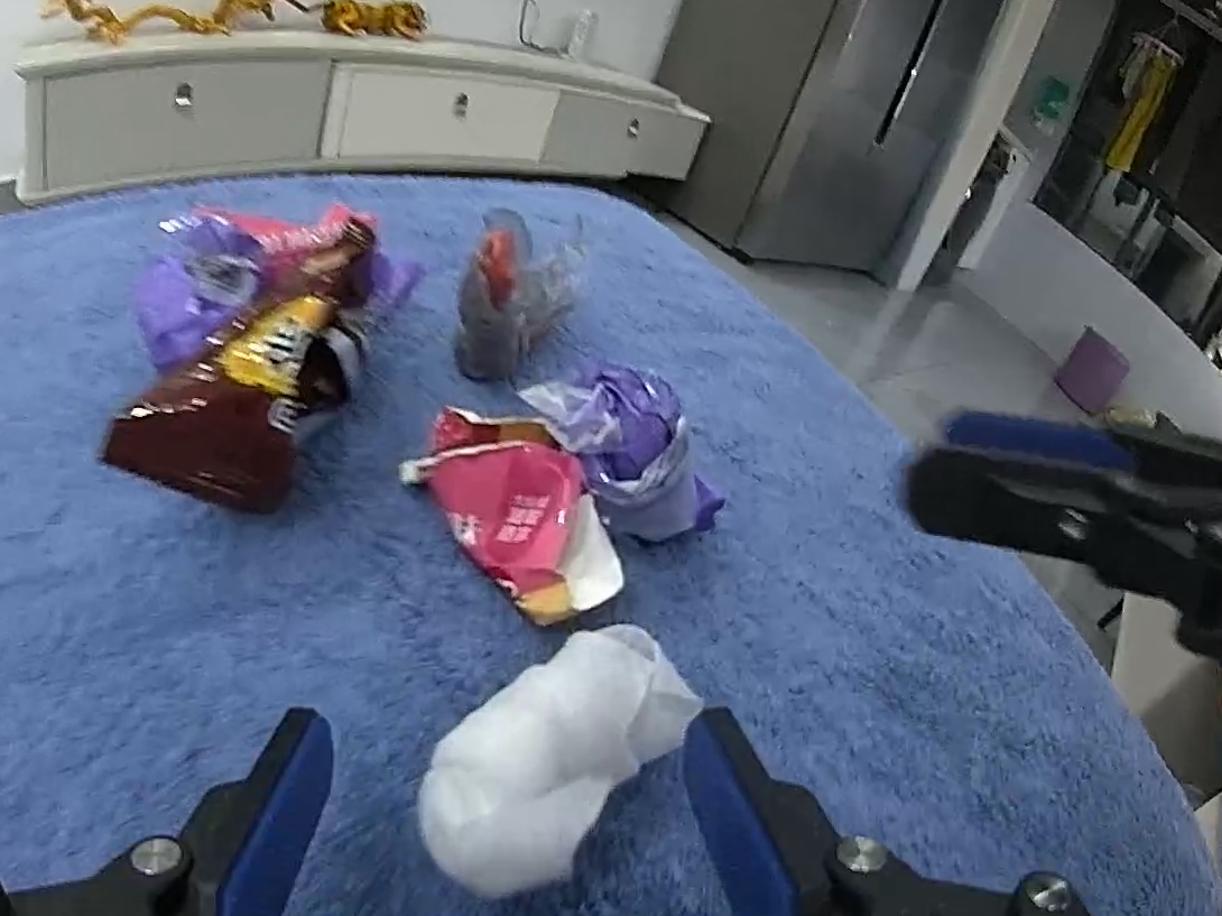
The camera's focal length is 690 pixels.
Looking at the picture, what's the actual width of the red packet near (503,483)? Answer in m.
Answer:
About 0.037 metres
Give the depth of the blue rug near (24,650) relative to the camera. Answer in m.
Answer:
About 0.136 metres
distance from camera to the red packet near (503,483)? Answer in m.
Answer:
About 0.176 metres
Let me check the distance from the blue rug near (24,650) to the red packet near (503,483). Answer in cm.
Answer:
About 13.1 centimetres
